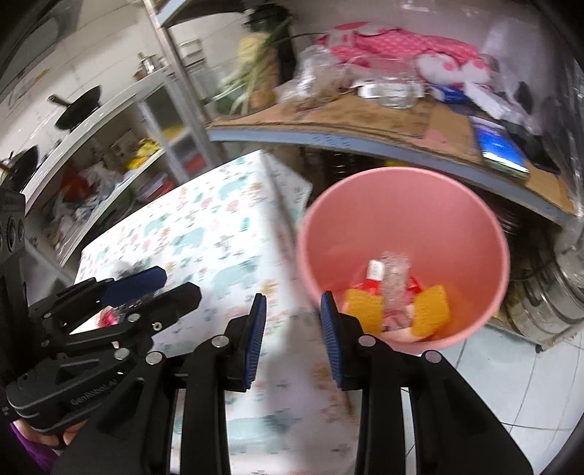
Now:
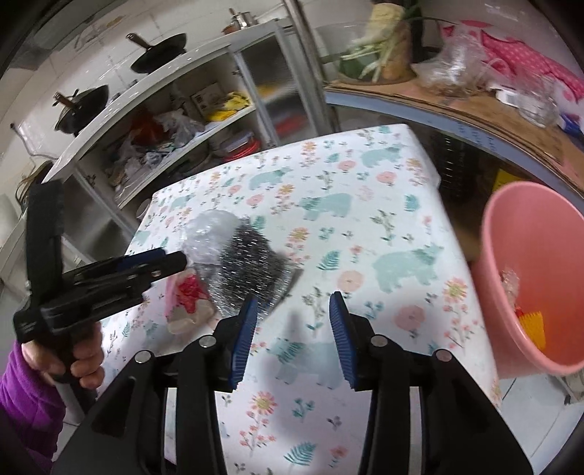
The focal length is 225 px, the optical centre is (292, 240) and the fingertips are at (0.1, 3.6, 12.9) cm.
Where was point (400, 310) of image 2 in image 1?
[227, 311]
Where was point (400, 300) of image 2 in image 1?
[227, 304]
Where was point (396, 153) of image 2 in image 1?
[243, 181]
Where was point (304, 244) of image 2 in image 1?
[172, 274]
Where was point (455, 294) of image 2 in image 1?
[266, 292]
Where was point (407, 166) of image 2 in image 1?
[249, 191]
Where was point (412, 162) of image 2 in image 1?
[254, 186]
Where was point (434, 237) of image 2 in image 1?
[258, 248]
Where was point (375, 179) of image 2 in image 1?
[223, 210]
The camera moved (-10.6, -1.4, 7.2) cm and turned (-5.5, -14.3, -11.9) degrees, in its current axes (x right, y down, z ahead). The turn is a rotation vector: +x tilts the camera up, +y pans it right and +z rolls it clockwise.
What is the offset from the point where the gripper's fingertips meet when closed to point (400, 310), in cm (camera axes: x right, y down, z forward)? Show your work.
In image 1: (227, 311)
Lens distortion: too large to triangulate
Depth by eye ≈ 15.6 cm
Right of the camera ≈ 8.5 cm
Down from the camera ≈ 5.4 cm
Offset = (right, down, depth) - fingertips = (8.5, 5.4, 15.6) - (0.1, 3.6, 12.9) = (8.4, 1.8, 2.7) cm
Would closing now pinch that exact spot? no
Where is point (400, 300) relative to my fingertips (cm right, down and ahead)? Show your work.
In image 1: (227, 304)
Lens distortion: too large to triangulate
Depth by eye ≈ 16.0 cm
Right of the camera ≈ 8.6 cm
Down from the camera ≈ 4.8 cm
Offset = (right, down, depth) - fingertips = (8.6, 4.8, 16.0) - (0.1, 3.6, 12.9) = (8.5, 1.2, 3.1) cm
Would closing now pinch that exact spot? no
